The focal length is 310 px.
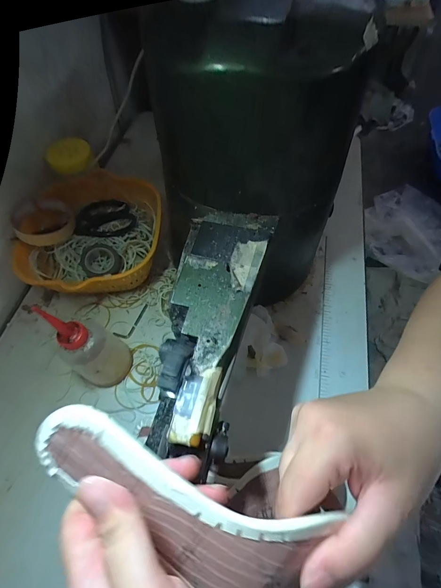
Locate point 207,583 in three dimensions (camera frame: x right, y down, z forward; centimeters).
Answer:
(-0.7, 15.1, 16.1)

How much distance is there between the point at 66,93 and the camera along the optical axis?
52.8 cm

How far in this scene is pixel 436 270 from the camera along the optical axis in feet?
4.173

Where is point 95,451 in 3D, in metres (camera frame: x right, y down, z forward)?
(-0.068, 0.085, 0.167)

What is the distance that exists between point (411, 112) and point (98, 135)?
1.828 metres

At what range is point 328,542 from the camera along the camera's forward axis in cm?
16.1

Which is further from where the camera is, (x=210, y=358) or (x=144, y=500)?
(x=210, y=358)

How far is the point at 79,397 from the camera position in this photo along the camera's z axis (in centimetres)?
40.7

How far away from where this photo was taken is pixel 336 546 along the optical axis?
6.25 inches

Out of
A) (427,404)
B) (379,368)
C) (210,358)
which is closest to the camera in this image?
(427,404)

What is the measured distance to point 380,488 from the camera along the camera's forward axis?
0.537 ft

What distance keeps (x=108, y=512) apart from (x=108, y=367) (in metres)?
0.283

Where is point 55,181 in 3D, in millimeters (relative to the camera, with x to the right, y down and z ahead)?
(-269, -183, 502)

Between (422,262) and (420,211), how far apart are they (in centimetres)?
25.8

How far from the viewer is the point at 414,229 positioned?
4.476ft

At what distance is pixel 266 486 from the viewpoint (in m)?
0.286

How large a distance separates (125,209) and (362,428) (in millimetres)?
463

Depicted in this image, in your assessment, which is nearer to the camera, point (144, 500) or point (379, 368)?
point (144, 500)

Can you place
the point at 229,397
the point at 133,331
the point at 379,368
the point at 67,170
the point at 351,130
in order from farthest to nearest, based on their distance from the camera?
the point at 379,368 → the point at 67,170 → the point at 133,331 → the point at 229,397 → the point at 351,130

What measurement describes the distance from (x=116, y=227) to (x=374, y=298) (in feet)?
3.792

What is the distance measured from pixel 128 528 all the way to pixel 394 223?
5.122 feet

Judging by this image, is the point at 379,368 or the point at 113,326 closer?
the point at 113,326

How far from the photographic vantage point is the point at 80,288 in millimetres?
396
